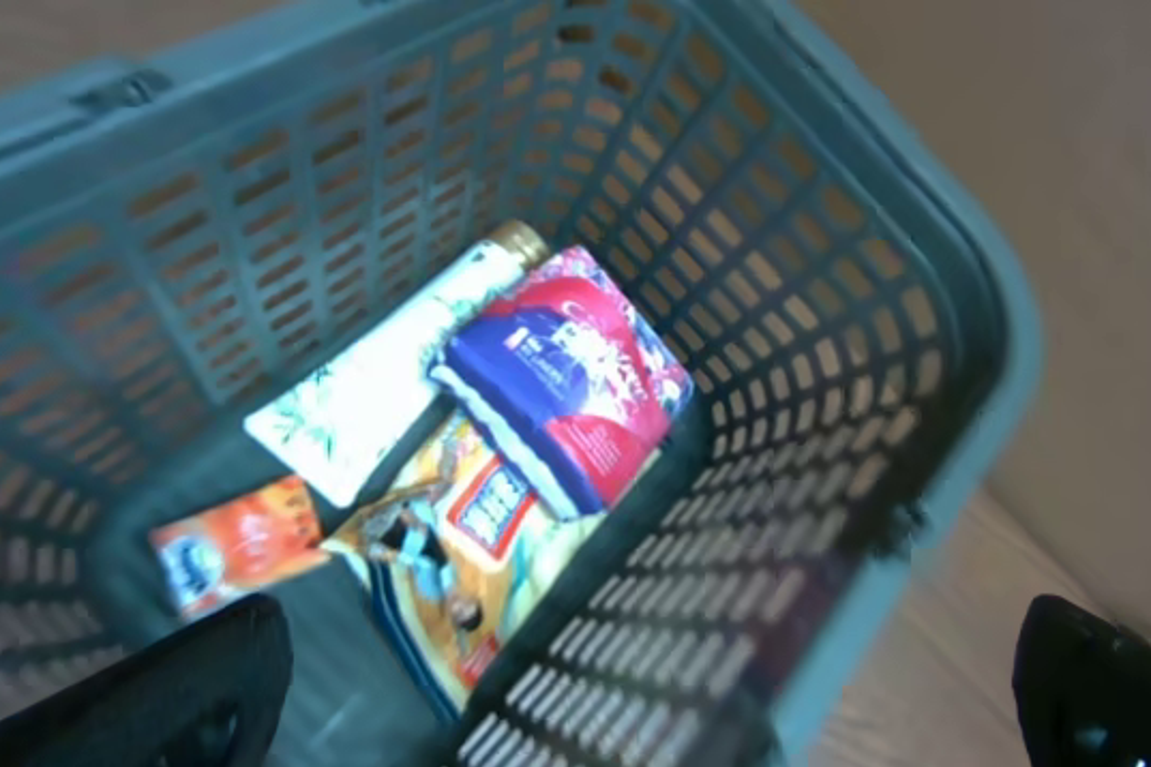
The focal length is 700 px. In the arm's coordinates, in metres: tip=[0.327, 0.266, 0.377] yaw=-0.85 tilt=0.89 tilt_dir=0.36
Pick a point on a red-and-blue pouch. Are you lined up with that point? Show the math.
Red-and-blue pouch: pixel (569, 384)
Going straight down, the gripper lands at: (393, 640)
Gap right in the image: about 0.070 m
Gap up in the image: about 0.138 m
Image right, in the arm's axes = (cos(yaw), sin(yaw)) = (cos(-0.85), sin(-0.85)) = (0.660, -0.751)
Image up, in the arm's axes = (-sin(yaw), cos(yaw)) = (0.751, 0.660)
Move = gap right * image right + gap up * image up = 0.070 * (0.660, -0.751) + 0.138 * (0.751, 0.660) = (0.150, 0.039) m
Goal = tip + move = (0.327, 0.266) + (0.150, 0.039) = (0.477, 0.305) m
Distance to move = sqrt(0.150^2 + 0.039^2) = 0.155 m
Lined up (within 0.02 m)? 0.155 >= 0.02, so no
